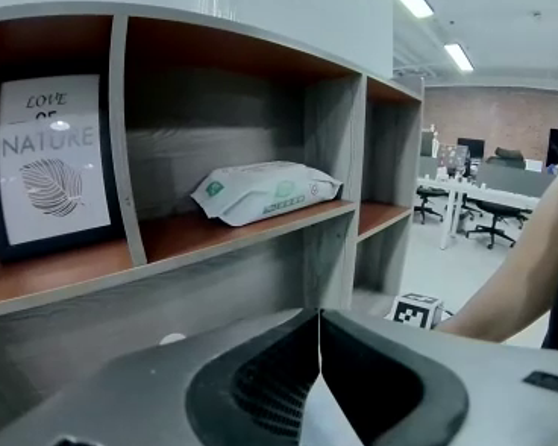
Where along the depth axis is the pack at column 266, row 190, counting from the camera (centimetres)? 27.5
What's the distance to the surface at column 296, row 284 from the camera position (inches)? 20.6
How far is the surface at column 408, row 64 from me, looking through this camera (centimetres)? 325.8
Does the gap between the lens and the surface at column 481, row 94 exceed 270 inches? No
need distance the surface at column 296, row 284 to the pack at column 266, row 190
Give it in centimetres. 31.2
